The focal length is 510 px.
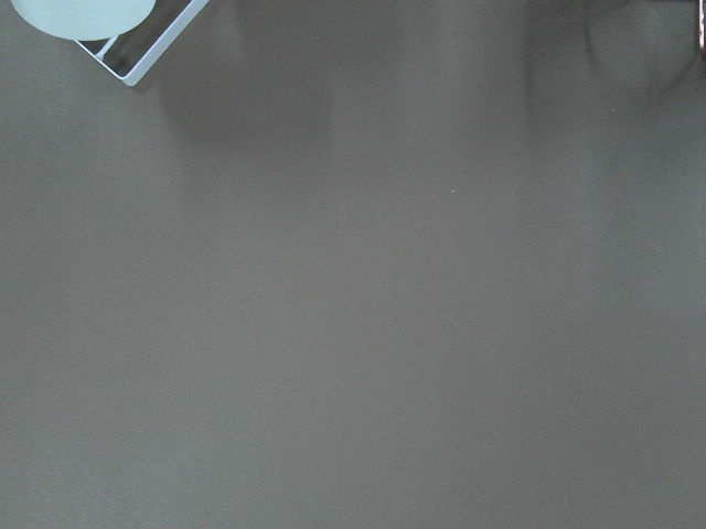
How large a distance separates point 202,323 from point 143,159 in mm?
128

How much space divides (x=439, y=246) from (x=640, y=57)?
0.203m

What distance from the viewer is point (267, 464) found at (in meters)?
0.370

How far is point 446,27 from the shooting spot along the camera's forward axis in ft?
1.239

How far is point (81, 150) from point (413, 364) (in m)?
0.289

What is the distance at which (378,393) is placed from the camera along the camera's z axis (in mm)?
372

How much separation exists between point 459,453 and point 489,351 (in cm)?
7.7

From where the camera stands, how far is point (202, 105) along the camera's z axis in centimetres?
37.7

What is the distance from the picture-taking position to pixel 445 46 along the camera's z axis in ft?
1.238

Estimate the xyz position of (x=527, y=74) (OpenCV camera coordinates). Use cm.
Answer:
(12.8, -14.2, 37.6)

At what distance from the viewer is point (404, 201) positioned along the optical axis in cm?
37.5

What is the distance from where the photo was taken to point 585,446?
0.370 m

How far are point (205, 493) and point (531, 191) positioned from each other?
1.057 ft

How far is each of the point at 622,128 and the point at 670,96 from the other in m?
0.043

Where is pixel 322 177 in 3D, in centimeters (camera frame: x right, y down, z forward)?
(-2.3, -6.6, 37.6)

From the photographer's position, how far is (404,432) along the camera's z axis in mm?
371

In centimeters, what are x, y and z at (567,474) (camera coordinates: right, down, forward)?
(15.4, 15.0, 37.0)

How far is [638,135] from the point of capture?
37.6 centimetres
